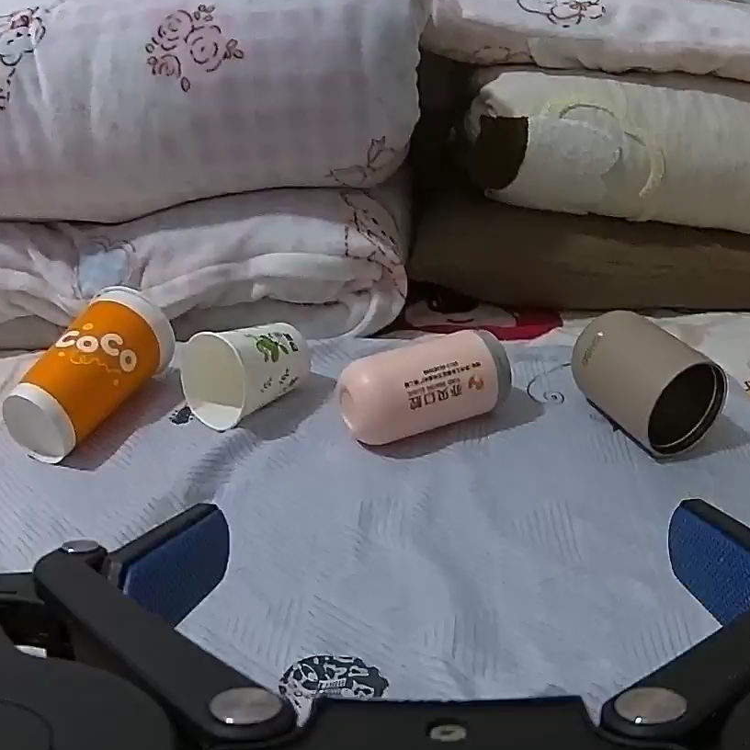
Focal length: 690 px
**If this photo were flipped horizontally, left to right, would the small white paper cup @ (x=244, y=374) be on the right or left side of the orange COCO paper cup @ (x=88, y=383)?**
left

**If a person looks straight into the lens, is the small white paper cup @ (x=244, y=374) on their right side relative to the pink cup @ (x=424, y=397)?**
yes

**Is it true that the beige cup @ (x=649, y=392) is anywhere but the left half of the image?**
yes

